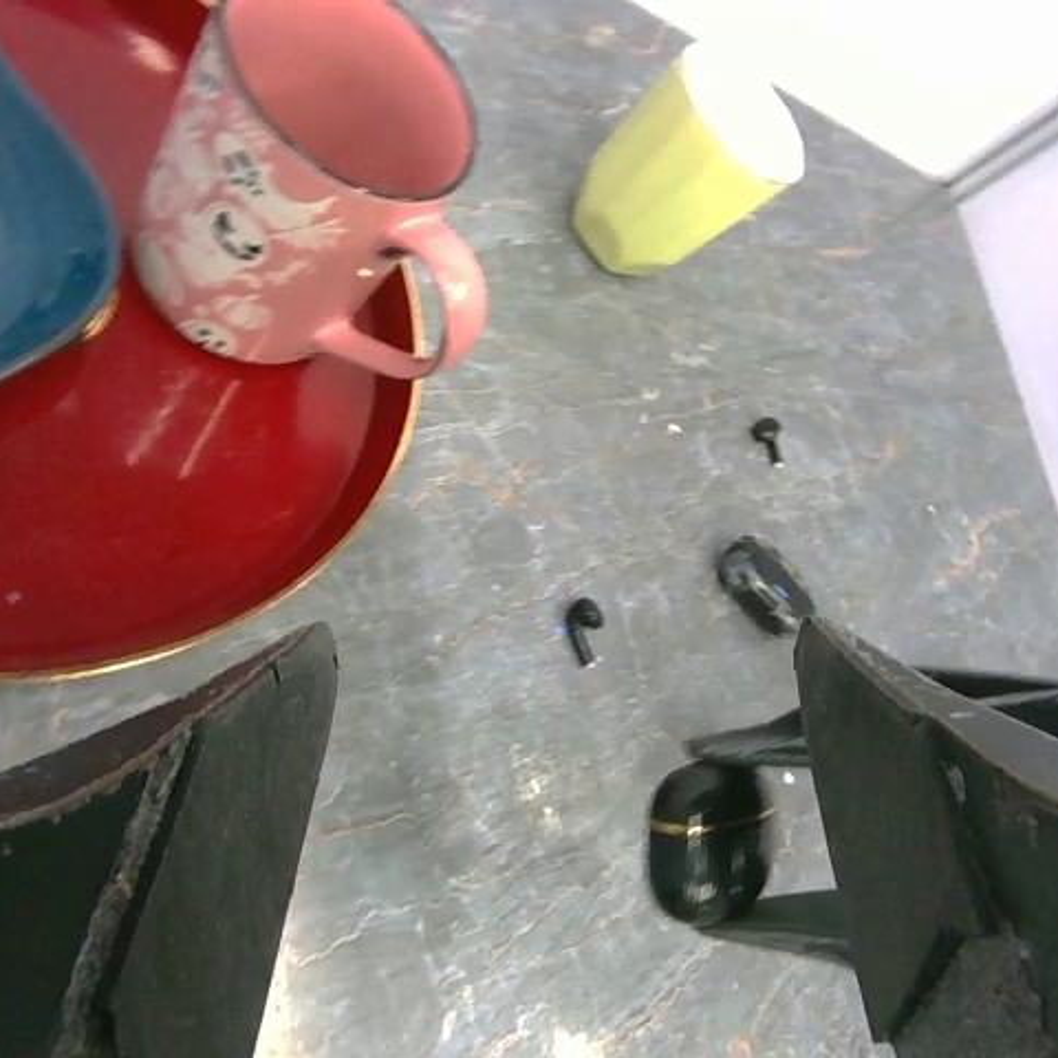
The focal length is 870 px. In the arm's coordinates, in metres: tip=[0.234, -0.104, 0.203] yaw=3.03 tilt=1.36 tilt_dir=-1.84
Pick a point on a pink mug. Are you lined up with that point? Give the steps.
Pink mug: pixel (261, 232)
Spot straight below the gripper: (233, 783)
Gap right in the picture ≈ -0.041 m (measured parallel to the ground, though from here the point appears right of the landing spot)
Gap up in the picture ≈ 0.154 m
Picture right, in the arm's axes = (cos(yaw), sin(yaw)) = (cos(3.03), sin(3.03)) = (-0.994, 0.111)
Picture up, in the arm's axes = (-sin(yaw), cos(yaw)) = (-0.111, -0.994)
Move = gap right · picture right + gap up · picture up = -0.041 · (-0.994, 0.111) + 0.154 · (-0.111, -0.994) = (0.024, -0.158) m
Goal = tip + move = (0.234, -0.104) + (0.024, -0.158) = (0.258, -0.262) m
Length of the move = √(0.024² + (-0.158)²) = 0.160 m
Lined up (within 0.02 m)? 0.160 ≥ 0.02, so no
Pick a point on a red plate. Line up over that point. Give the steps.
Red plate: pixel (137, 490)
Spot straight below the gripper: (233, 783)
Gap right in the picture ≈ -0.050 m
Gap up in the picture ≈ 0.095 m
Picture right, in the arm's axes = (cos(yaw), sin(yaw)) = (cos(3.03), sin(3.03)) = (-0.994, 0.111)
Picture up, in the arm's axes = (-sin(yaw), cos(yaw)) = (-0.111, -0.994)
Move = gap right · picture right + gap up · picture up = -0.050 · (-0.994, 0.111) + 0.095 · (-0.111, -0.994) = (0.039, -0.100) m
Goal = tip + move = (0.234, -0.104) + (0.039, -0.100) = (0.273, -0.204) m
Length of the move = √(0.039² + (-0.100)²) = 0.107 m
Lined up before the move (within 0.02 m)? 0.107 ≥ 0.02, so no
